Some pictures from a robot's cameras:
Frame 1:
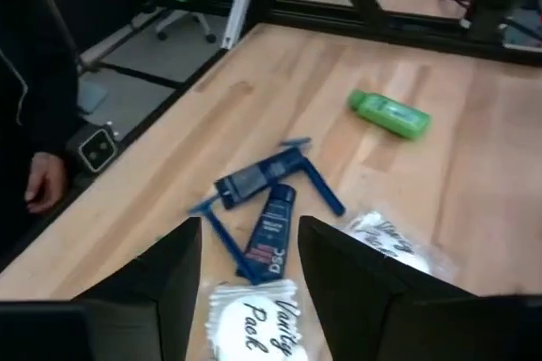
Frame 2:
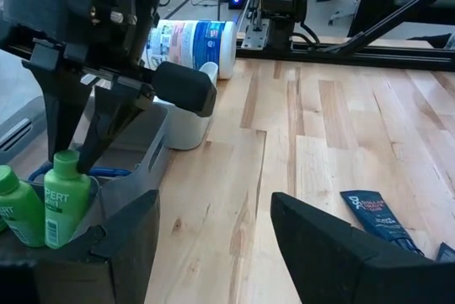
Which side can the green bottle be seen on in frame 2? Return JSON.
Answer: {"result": "left"}
